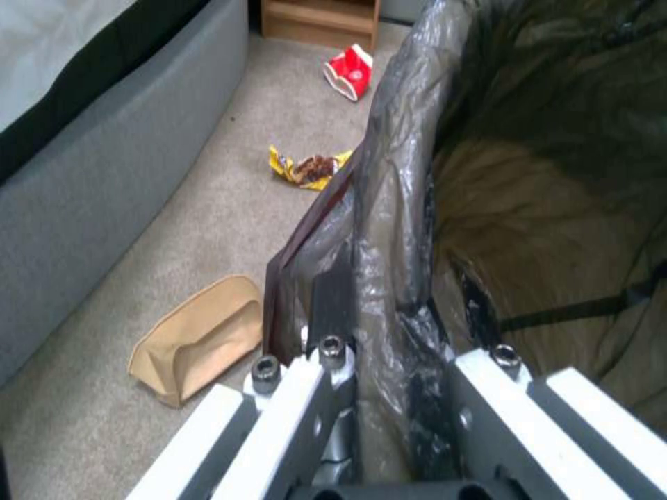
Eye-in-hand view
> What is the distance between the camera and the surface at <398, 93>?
0.123m.
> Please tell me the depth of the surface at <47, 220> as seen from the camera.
0.391m.
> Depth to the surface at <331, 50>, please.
1.161m.
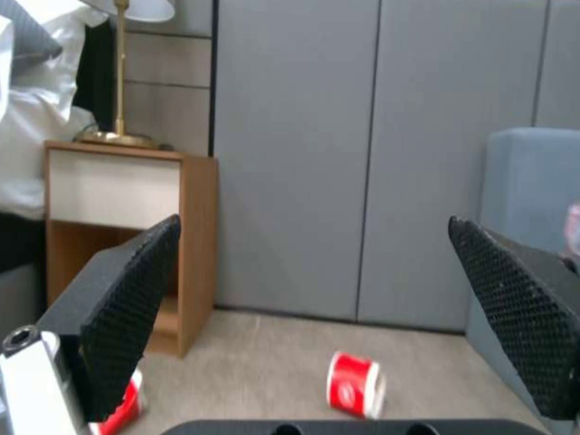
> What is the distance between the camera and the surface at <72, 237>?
0.885m.
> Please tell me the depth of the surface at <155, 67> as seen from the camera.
1.048m.
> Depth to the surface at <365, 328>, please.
1.101m.
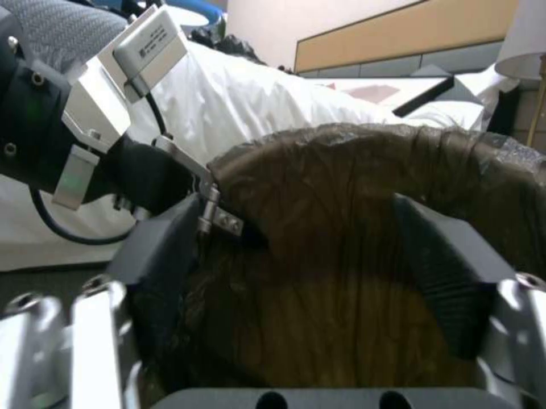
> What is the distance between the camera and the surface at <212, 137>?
0.482m.
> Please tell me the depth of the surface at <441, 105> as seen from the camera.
0.917m.
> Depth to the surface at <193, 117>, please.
0.461m.
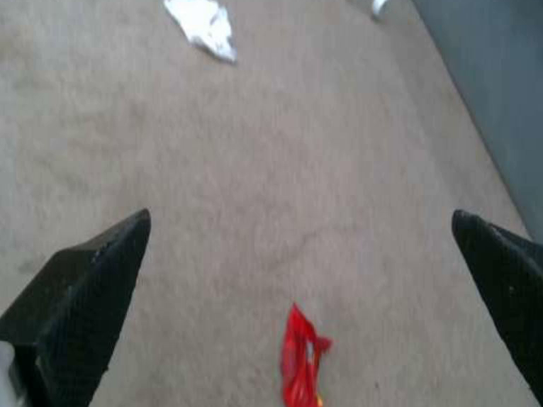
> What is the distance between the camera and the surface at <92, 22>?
0.371m.
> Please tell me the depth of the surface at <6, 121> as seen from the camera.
0.274m.
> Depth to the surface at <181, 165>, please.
0.303m.
